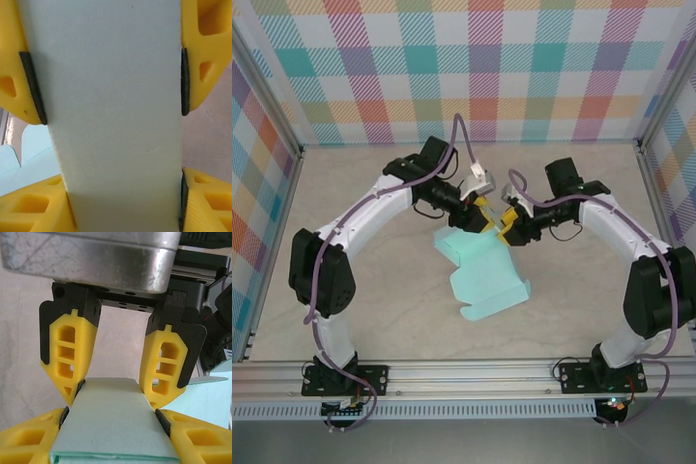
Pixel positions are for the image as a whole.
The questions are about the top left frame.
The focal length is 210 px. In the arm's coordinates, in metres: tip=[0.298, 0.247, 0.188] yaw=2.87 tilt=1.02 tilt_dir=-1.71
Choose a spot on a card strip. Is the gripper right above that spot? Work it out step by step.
Card strip: at (106, 80)
Where the gripper would land: (129, 183)
Error right in the image ≈ 0.006 m, after correcting for the viewing angle (in raw pixels, the point is left of the landing spot)
Error up in the image ≈ 0.016 m
Image right, in the arm's axes = (cos(yaw), sin(yaw)) = (cos(2.87), sin(2.87)) = (-0.963, 0.268)
Image up, in the arm's axes = (-sin(yaw), cos(yaw)) = (-0.268, -0.963)
Move = error right * image right + error up * image up = 0.006 * (-0.963, 0.268) + 0.016 * (-0.268, -0.963) = (-0.010, -0.014) m
Goal = tip + move = (0.298, 0.247) + (-0.010, -0.014) = (0.288, 0.233) m
Distance to move = sqrt((-0.010)^2 + (-0.014)^2) = 0.017 m
Lined up (within 0.02 m)? 0.017 < 0.02, so yes
